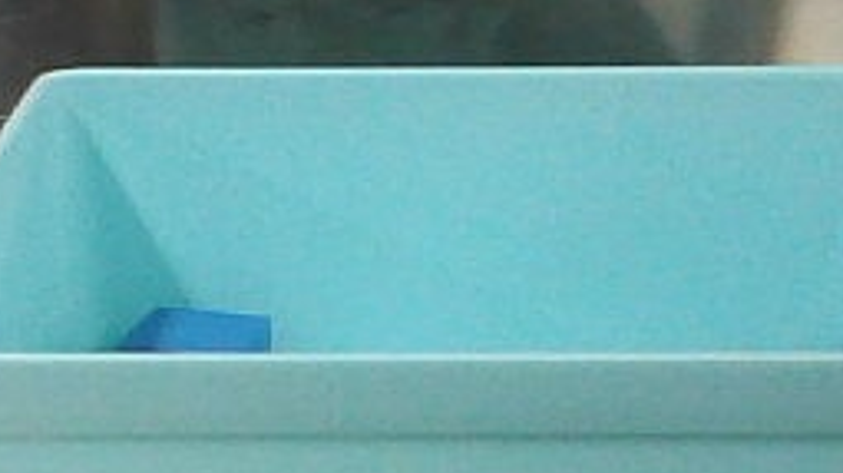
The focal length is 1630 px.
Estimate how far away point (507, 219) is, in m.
0.48
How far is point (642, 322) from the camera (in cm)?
49.1
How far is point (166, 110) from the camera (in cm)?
47.6
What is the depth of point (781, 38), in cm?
65.2
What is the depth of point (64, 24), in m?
0.65
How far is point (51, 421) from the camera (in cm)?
26.0
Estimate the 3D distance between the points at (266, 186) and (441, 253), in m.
0.06
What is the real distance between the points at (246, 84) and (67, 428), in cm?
23.9
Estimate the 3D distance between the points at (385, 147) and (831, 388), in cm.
24.2
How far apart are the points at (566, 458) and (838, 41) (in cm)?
46.5
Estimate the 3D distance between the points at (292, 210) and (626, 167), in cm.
9.8
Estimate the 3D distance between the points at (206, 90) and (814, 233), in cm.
18.5
